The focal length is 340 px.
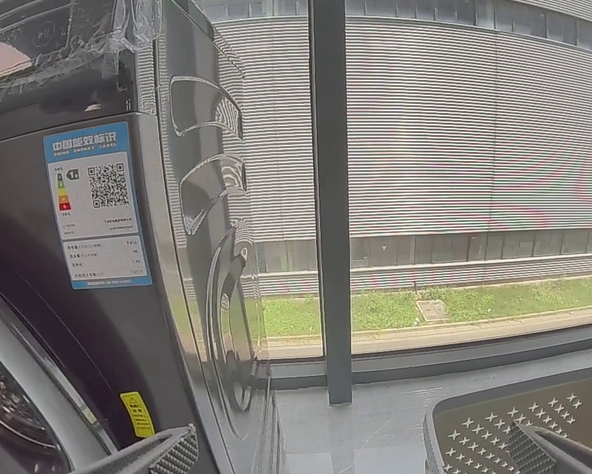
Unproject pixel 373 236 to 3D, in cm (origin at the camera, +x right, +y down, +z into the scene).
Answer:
(21.0, -0.3, 90.3)

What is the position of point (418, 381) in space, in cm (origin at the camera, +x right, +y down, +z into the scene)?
(36.1, 43.6, 91.5)

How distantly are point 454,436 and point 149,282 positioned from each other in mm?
465

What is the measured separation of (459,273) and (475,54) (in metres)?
0.625

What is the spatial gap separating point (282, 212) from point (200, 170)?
56.0 cm

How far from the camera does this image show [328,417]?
32.44 inches

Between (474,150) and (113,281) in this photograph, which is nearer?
(113,281)

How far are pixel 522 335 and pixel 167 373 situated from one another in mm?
1170

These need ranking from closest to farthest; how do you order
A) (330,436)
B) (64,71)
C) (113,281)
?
(64,71), (113,281), (330,436)

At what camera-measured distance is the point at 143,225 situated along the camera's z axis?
0.215m

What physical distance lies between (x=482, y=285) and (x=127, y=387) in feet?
3.245

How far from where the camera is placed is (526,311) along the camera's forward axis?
957 millimetres

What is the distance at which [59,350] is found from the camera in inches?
8.52

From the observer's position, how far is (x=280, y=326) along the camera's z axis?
3.187 feet

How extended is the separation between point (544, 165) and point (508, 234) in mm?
236

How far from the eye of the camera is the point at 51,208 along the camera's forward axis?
0.211m

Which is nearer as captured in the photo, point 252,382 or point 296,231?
point 252,382

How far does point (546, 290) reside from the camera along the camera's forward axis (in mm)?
934

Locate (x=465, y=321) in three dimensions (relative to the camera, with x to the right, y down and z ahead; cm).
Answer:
(53.8, 26.9, 96.8)

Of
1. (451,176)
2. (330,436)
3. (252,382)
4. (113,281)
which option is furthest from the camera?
(451,176)

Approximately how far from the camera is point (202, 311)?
0.296m

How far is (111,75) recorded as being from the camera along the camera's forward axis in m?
0.187
